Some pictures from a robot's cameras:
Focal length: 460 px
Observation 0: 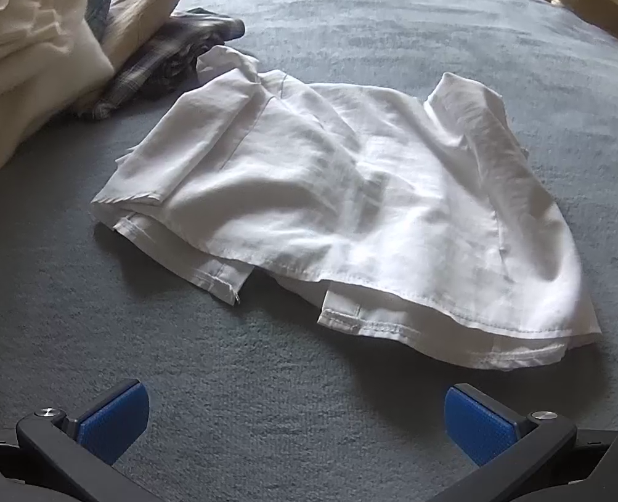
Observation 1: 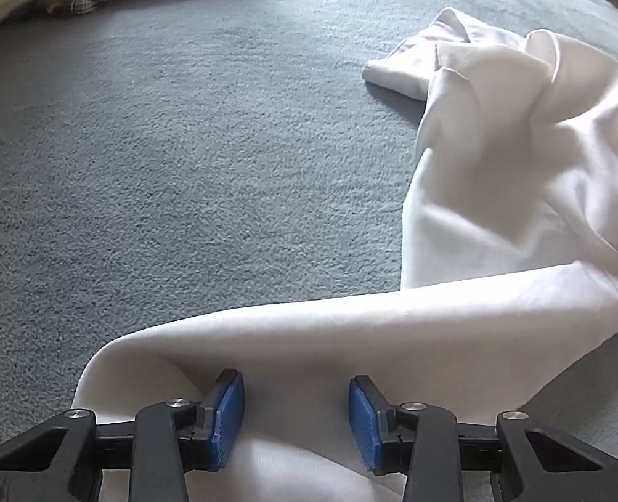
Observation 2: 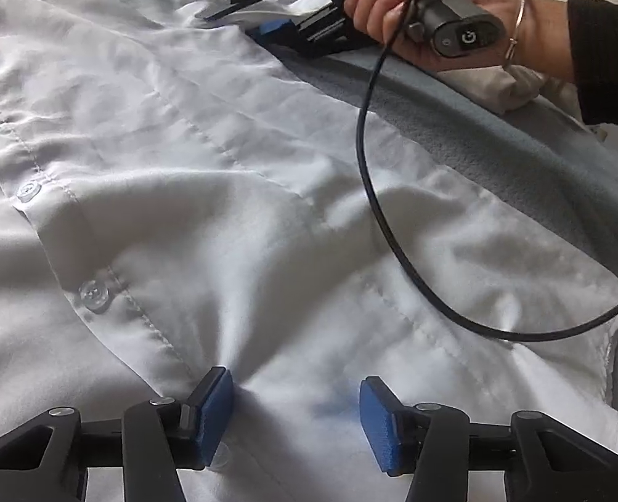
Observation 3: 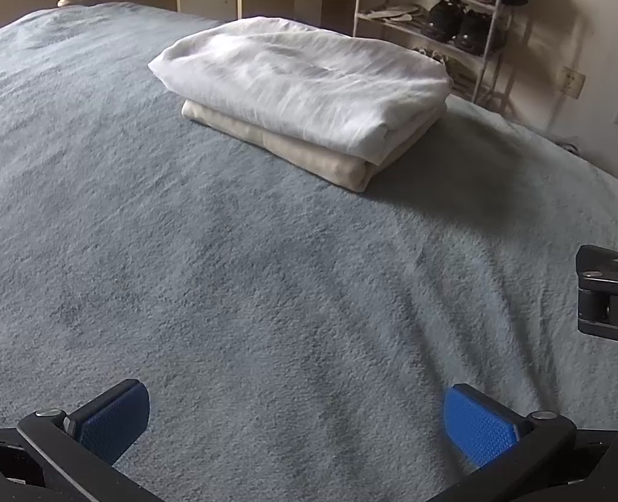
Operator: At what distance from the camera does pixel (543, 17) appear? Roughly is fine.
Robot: 45 inches
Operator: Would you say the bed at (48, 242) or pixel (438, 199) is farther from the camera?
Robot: Pixel (438, 199)
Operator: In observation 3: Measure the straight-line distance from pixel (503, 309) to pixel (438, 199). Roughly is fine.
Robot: 5 inches
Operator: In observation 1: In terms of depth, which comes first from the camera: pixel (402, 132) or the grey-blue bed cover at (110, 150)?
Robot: The grey-blue bed cover at (110, 150)
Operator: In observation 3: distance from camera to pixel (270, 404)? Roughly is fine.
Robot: 11 inches
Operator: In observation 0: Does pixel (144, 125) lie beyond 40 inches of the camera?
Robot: Nope
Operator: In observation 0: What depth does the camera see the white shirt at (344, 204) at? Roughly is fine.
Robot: 13 inches
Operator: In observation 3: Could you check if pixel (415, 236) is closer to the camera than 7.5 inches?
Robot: Nope
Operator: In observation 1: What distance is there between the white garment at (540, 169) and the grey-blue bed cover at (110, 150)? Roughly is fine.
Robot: 9 inches
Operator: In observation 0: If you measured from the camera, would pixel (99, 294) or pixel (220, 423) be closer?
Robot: Pixel (220, 423)
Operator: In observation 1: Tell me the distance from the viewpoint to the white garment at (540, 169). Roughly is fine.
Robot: 9 inches
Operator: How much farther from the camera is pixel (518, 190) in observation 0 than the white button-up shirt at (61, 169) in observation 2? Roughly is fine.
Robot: 5 inches
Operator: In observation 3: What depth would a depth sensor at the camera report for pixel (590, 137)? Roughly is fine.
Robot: 50 inches
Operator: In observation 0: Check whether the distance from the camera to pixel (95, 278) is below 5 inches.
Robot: Nope
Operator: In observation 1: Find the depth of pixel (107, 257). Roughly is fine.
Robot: 7 inches
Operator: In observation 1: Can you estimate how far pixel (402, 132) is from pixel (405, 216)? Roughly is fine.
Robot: 3 inches
